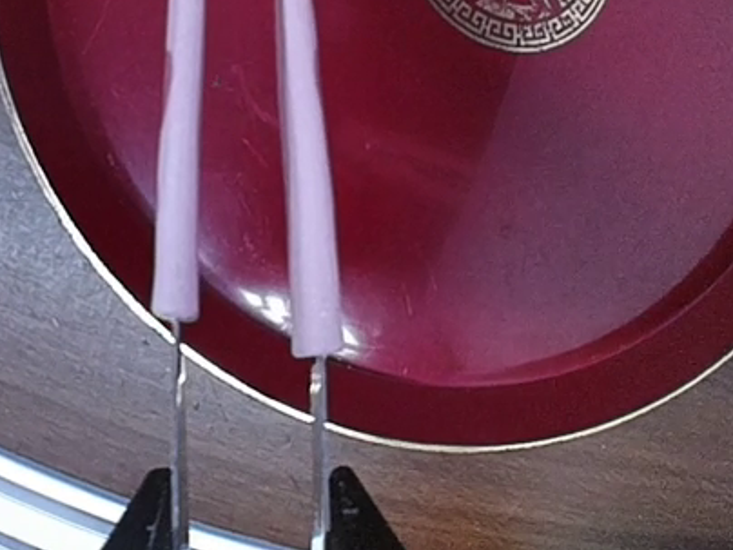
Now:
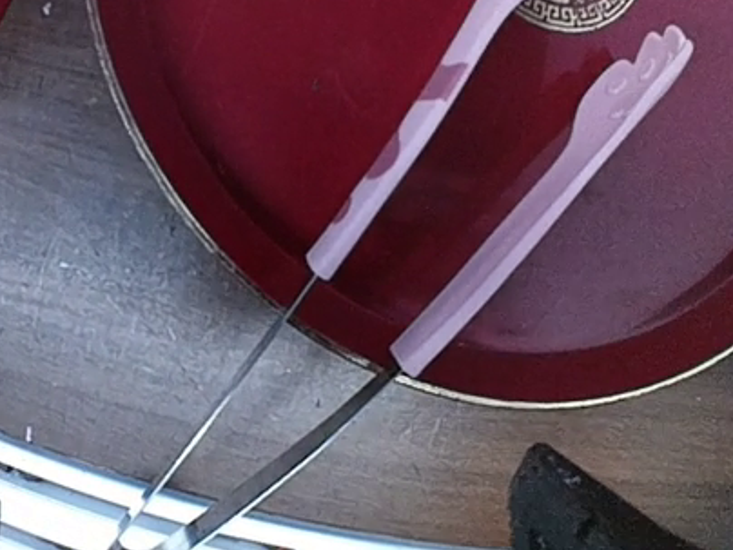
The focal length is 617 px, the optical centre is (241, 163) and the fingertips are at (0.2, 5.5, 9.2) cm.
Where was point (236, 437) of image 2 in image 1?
[115, 428]
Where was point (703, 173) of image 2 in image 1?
[639, 218]
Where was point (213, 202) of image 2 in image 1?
[96, 200]
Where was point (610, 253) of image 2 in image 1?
[520, 294]
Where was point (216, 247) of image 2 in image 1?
[89, 250]
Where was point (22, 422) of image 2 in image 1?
out of view
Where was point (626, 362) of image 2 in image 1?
[523, 410]
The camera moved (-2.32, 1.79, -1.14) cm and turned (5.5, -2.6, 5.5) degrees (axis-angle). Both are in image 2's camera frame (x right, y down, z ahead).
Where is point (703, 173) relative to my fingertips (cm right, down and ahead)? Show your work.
Same point in image 1: (639, 218)
Lens distortion: large, but it has little effect on this depth
With the camera's turn undone = (639, 218) rotated by (-5.5, 2.6, -5.5) degrees = (691, 239)
Disparity in y = 239 - 173 = 66 px
Pixels from centre = 239 - 163 = 76 px
Depth = (focal length × move down - pixels from centre × move ahead) / disparity = (617 × 1.79 - 76 × (-1.14)) / 66 = (1104.43 - (-86.64)) / 66 = 1191.07 / 66 = 18.0 cm
Right of the camera ≈ 16.7 cm
Down from the camera ≈ 0.3 cm
Offset = (right, down, depth) - fingertips = (16.7, 0.3, 18.0) - (0.2, 5.5, 9.2) = (16.5, -5.2, 8.8) cm
If I closed now, would that point be between the fingertips? no
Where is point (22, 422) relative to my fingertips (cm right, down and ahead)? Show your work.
Same point in image 1: out of view, so can't triangulate
Estimated depth ≈ 20.4 cm
Right of the camera ≈ -8.1 cm
Down from the camera ≈ 9.5 cm
Offset = (right, down, depth) - fingertips = (-8.1, 9.5, 20.4) - (0.2, 5.5, 9.2) = (-8.3, 4.0, 11.2) cm
If I closed now, would that point be between the fingertips? no
